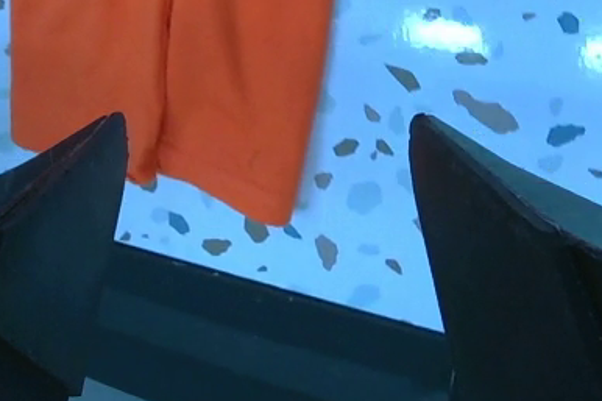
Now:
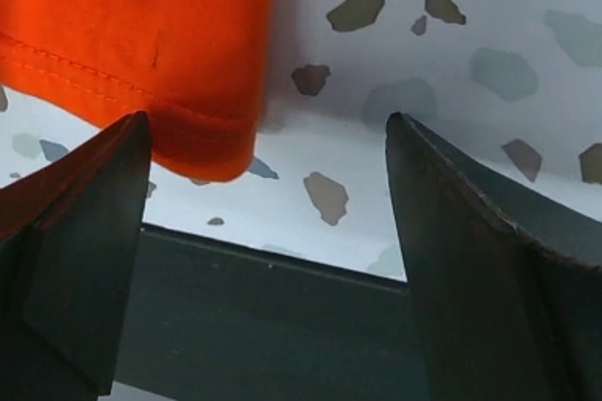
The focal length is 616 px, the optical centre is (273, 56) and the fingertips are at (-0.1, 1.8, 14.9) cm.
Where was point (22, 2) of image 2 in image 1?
[188, 129]
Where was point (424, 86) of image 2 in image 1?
[376, 186]
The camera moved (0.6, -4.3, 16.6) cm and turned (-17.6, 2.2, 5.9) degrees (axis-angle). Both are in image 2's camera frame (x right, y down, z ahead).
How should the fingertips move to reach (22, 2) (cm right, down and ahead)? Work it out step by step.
Match in image 1: (188, 129)
Lens distortion: small
Without the rotation = (188, 129) rotated by (17.6, -2.2, -5.9) degrees = (161, -52)
Disparity in x = 161 − 22 = 139 px
Pixels from centre = 161 − 273 = -112 px
Depth = (focal length × move right − pixels from centre × move ahead) ÷ disparity = (616 × 0.6 − (-112) × 16.6) ÷ 139 = (369.6 − (-1859.2)) ÷ 139 = 2228.8 ÷ 139 = 16.0 cm
Right of the camera = (x − centre x) × depth ÷ focal length = (22 − 273) × 16.0 ÷ 616 = -6.5 cm
Down from the camera = (y − centre y) × depth ÷ focal length = (2 − 56) × 16.0 ÷ 616 = -1.4 cm
Offset = (right, down, depth) − fingertips = (-6.5, -1.4, 16.0) − (-0.1, 1.8, 14.9) = (-6.4, -3.2, 1.1) cm
Between the fingers? no
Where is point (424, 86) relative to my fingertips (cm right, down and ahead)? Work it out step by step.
Match in image 1: (376, 186)
Lens distortion: small
Without the rotation = (376, 186) rotated by (17.6, -2.2, -5.9) degrees = (353, -15)
Disparity in y = -15 − 86 = -101 px
Pixels from centre = -15 − 56 = -71 px
Depth = (focal length × move down − pixels from centre × move ahead) ÷ disparity = (616 × (-4.3) − (-71) × 16.6) ÷ (-101) = (-2648.8 − (-1178.6)) ÷ (-101) = -1470.2 ÷ (-101) = 14.6 cm
Right of the camera = (x − centre x) × depth ÷ focal length = (424 − 273) × 14.6 ÷ 616 = 3.6 cm
Down from the camera = (y − centre y) × depth ÷ focal length = (86 − 56) × 14.6 ÷ 616 = 0.7 cm
Offset = (right, down, depth) − fingertips = (3.6, 0.7, 14.6) − (-0.1, 1.8, 14.9) = (3.7, -1.1, -0.3) cm
Between the fingers? maybe
